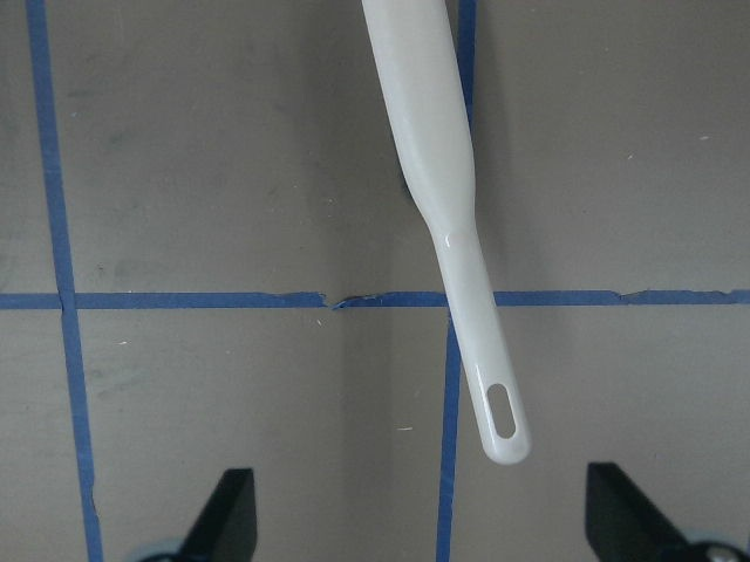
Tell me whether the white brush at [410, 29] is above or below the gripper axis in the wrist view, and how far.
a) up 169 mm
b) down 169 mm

a

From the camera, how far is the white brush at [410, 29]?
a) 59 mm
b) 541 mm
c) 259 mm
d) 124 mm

c

